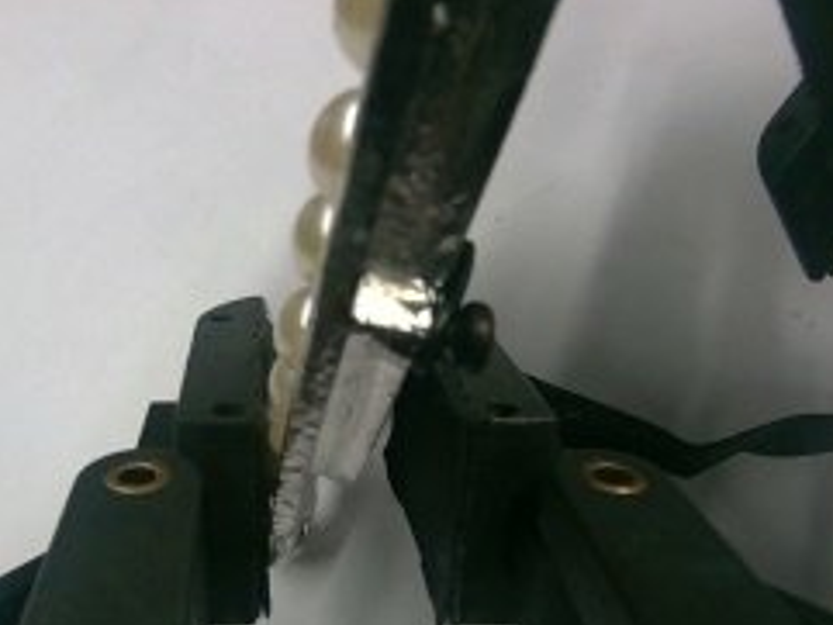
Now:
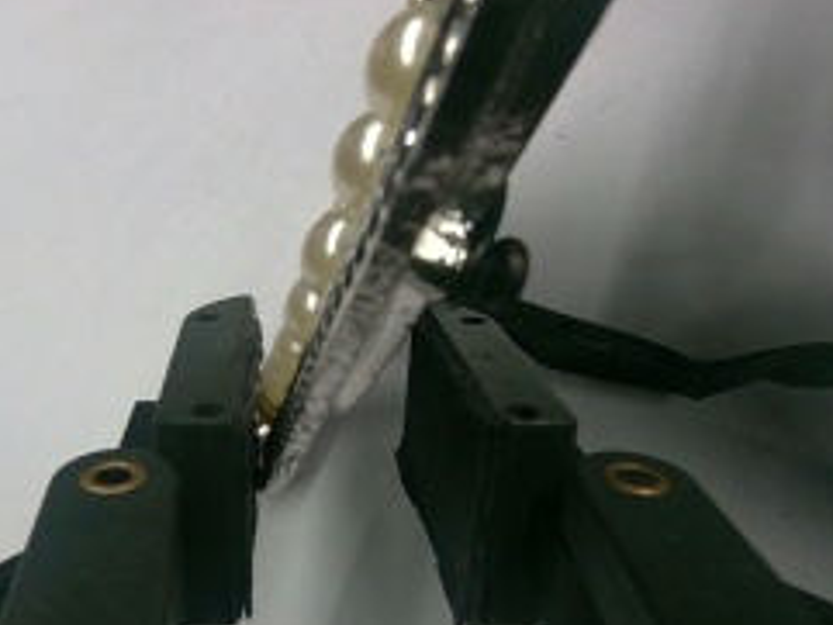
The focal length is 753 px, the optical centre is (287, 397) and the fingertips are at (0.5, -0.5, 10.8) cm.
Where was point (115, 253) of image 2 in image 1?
[63, 308]
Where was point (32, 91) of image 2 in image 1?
out of view
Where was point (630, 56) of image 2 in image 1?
[565, 148]
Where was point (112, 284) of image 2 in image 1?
[58, 339]
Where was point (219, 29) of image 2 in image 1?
[179, 93]
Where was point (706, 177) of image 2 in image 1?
[632, 266]
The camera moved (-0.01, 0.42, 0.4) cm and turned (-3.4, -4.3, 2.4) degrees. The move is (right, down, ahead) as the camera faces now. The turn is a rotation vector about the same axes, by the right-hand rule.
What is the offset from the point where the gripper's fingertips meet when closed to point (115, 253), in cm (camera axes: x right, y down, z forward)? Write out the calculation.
In image 1: (63, 308)
Lens distortion: small
Without the rotation = (63, 308) rotated by (3.4, 4.3, -2.4) degrees = (117, 273)
Disparity in y = 273 - 253 = 20 px
Pixels from centre = 273 - 397 = -124 px
Depth = (focal length × move down - pixels from centre × move ahead) / disparity = (753 × 0.42 - (-124) × 0.4) / 20 = (316.26 - (-49.6)) / 20 = 365.86 / 20 = 18.3 cm
Right of the camera = (x - centre x) × depth / focal length = (115 - 287) × 18.3 / 753 = -4.2 cm
Down from the camera = (y - centre y) × depth / focal length = (253 - 397) × 18.3 / 753 = -3.5 cm
From the fingertips = (right, down, depth) - fingertips = (-4.2, -3.5, 18.3) - (0.5, -0.5, 10.8) = (-4.7, -3.0, 7.5) cm
Would the fingertips close on that exact spot? no
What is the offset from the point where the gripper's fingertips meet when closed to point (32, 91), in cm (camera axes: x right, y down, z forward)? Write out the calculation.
In image 1: out of view, so can't triangulate
Estimated depth ≈ 24.5 cm
Right of the camera = (x - centre x) × depth / focal length = (32 - 287) × 24.5 / 753 = -8.3 cm
Down from the camera = (y - centre y) × depth / focal length = (91 - 397) × 24.5 / 753 = -10.0 cm
From the fingertips = (right, down, depth) - fingertips = (-8.3, -10.0, 24.5) - (0.5, -0.5, 10.8) = (-8.8, -9.5, 13.7) cm
Would the fingertips close on that exact spot? no
